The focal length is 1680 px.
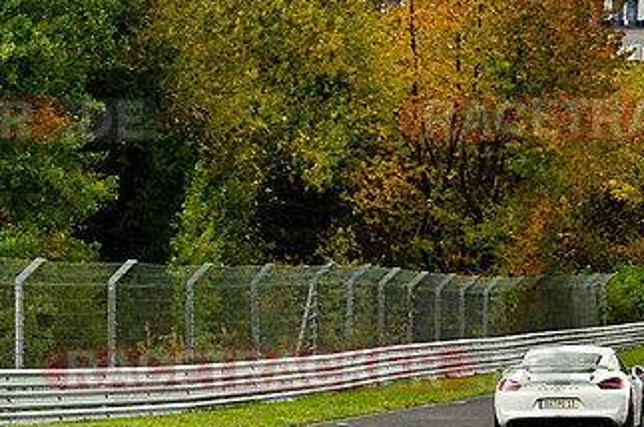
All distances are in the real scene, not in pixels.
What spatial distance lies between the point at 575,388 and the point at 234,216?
80.6ft

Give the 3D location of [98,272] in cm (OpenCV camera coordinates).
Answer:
(-334, 88, 2501)

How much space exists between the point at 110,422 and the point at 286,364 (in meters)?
6.71

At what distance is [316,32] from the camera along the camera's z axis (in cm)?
5047

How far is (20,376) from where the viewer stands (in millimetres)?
23413

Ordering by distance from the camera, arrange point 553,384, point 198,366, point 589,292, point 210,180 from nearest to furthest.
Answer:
point 553,384, point 198,366, point 210,180, point 589,292

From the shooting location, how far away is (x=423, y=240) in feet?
174

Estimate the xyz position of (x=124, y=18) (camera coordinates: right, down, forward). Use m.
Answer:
(-5.21, -5.13, 43.99)

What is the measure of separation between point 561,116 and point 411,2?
572 centimetres

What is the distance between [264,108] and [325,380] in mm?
17105

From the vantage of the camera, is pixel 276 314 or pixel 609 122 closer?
pixel 276 314

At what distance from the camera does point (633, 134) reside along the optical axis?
69.3 metres

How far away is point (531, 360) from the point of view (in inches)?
909

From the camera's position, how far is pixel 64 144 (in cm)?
3604

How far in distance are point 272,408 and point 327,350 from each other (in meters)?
4.70

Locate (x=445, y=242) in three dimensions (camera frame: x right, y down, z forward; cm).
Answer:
(386, 90, 5249)

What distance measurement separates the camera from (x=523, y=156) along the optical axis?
51.6 meters

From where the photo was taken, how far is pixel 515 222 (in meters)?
51.7

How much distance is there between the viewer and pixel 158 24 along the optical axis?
44.7 m

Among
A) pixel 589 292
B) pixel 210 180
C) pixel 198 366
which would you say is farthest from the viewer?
pixel 589 292

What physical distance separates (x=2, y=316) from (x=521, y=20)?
2942 cm

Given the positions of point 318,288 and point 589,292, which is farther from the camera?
point 589,292

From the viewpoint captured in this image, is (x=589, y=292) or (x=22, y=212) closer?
(x=22, y=212)
